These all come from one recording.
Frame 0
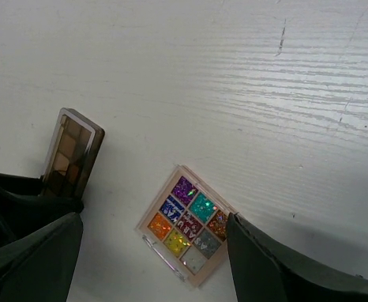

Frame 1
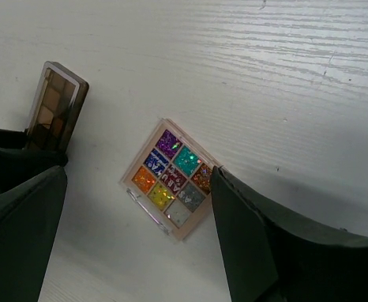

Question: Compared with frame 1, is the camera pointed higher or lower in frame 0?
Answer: Higher.

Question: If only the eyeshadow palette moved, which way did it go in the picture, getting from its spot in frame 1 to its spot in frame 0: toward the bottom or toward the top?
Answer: Toward the bottom.

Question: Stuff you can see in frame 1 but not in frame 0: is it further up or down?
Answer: Down.

